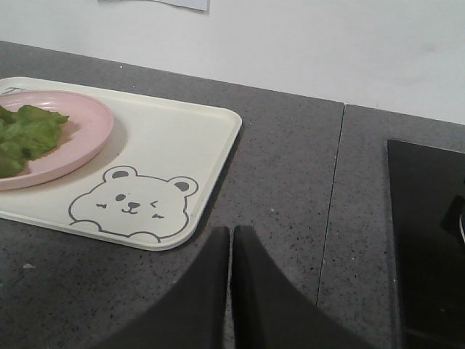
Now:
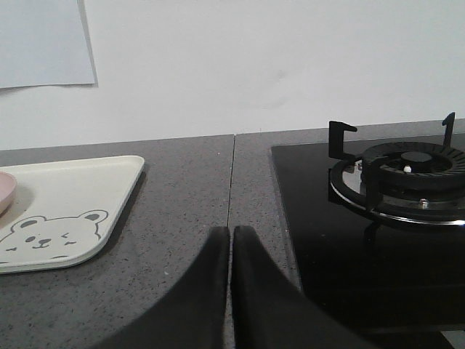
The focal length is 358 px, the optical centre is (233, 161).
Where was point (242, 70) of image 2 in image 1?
[380, 31]
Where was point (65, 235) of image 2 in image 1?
[153, 204]
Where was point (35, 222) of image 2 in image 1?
[127, 174]
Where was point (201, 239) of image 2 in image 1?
[293, 258]
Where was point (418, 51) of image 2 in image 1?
out of view
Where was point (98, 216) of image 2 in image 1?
[188, 186]
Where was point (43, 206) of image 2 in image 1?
[135, 155]
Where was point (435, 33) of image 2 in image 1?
out of view
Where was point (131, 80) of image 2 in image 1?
[245, 15]
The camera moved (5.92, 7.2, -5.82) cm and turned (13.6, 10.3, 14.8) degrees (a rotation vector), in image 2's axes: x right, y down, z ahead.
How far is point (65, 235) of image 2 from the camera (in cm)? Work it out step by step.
Same point in image 1: (153, 204)
Lens distortion: small
Corrected for the turn = (153, 204) rotated by (-13.6, -10.3, -14.8) degrees = (102, 330)
Disparity in y = 330 − 235 = 95 px
Pixels from centre = 330 − 161 = 169 px
Depth = (focal length × move down − pixels from centre × move ahead) / disparity = (358 × 7.2 − 169 × (-5.82)) / 95 = (2577.6 − (-983.58)) / 95 = 3561.18 / 95 = 37.5 cm
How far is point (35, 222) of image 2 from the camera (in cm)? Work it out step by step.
Same point in image 1: (127, 174)
Lens distortion: small
Corrected for the turn = (127, 174) rotated by (-13.6, -10.3, -14.8) degrees = (65, 305)
Disparity in y = 305 − 222 = 83 px
Pixels from centre = 305 − 161 = 144 px
Depth = (focal length × move down − pixels from centre × move ahead) / disparity = (358 × 7.2 − 144 × (-5.82)) / 83 = (2577.6 − (-838.08)) / 83 = 3415.68 / 83 = 41.2 cm
